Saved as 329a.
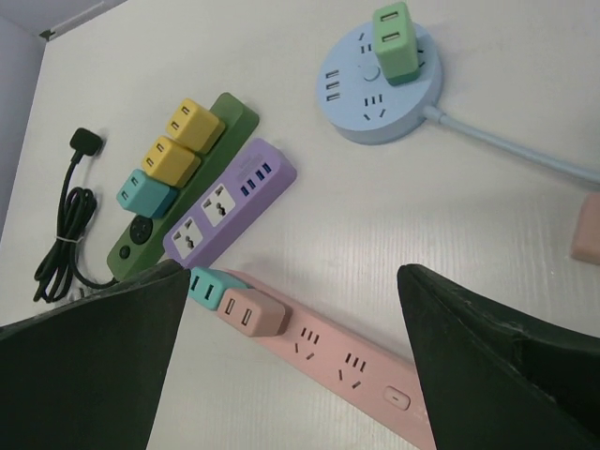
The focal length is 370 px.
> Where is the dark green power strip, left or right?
left
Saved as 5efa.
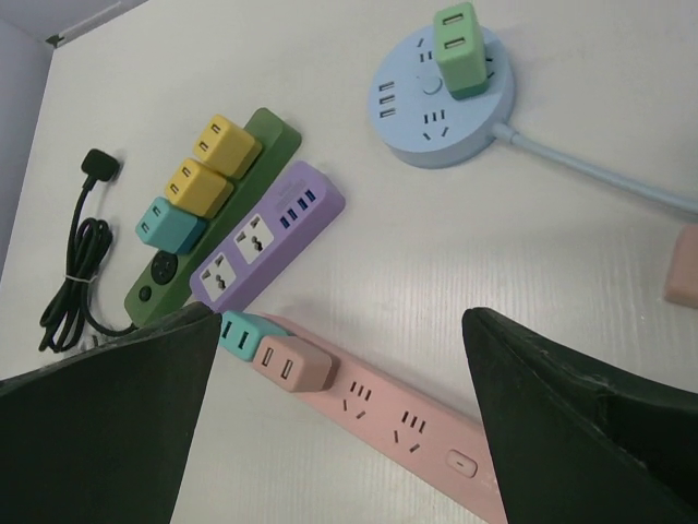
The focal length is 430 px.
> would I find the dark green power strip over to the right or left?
left
